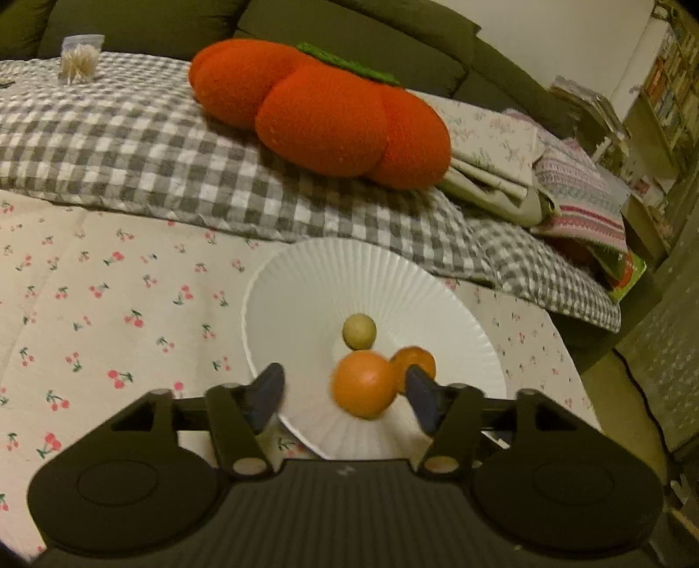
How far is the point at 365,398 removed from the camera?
0.19 meters

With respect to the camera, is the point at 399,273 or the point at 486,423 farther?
the point at 399,273

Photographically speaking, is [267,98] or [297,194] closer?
[267,98]

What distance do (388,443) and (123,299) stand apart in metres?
0.21

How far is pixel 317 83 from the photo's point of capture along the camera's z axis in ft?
0.86

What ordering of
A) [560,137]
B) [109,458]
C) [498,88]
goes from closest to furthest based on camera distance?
[109,458] < [498,88] < [560,137]

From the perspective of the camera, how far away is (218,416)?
0.251 feet

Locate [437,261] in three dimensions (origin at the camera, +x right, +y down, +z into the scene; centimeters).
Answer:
(10.8, -3.8, 36.9)

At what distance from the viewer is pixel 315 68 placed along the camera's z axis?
0.27 m

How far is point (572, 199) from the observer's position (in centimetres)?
52.9

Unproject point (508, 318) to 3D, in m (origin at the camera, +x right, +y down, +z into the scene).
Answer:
(0.211, 0.031, 0.383)

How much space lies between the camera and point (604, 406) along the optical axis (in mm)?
1126

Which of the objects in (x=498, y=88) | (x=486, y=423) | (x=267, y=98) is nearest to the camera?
(x=486, y=423)

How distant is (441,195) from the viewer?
493 millimetres

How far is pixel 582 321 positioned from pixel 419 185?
54.4 cm

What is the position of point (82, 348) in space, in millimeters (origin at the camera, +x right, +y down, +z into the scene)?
(-169, 35, 156)

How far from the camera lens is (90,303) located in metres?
0.18

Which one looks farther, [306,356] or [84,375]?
[306,356]

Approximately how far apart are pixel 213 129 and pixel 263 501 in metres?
0.34

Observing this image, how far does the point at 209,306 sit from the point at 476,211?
51.1 centimetres

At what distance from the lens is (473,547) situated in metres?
0.04

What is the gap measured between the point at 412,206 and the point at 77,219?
0.37m

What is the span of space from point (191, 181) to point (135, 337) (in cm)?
15.3
